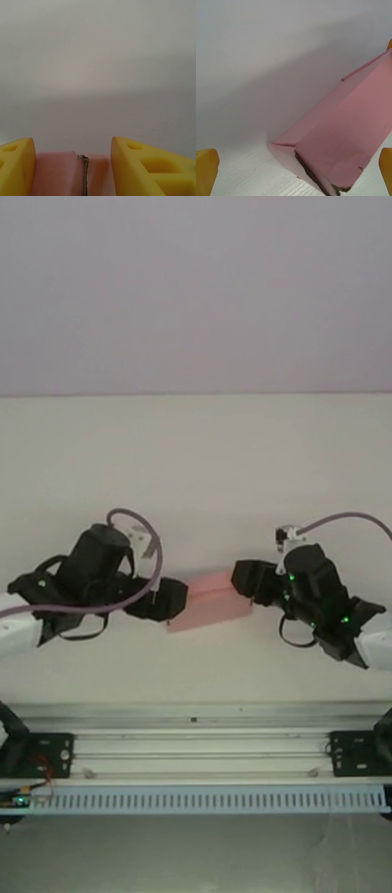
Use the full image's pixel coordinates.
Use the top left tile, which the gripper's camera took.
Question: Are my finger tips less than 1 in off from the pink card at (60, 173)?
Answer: Yes.

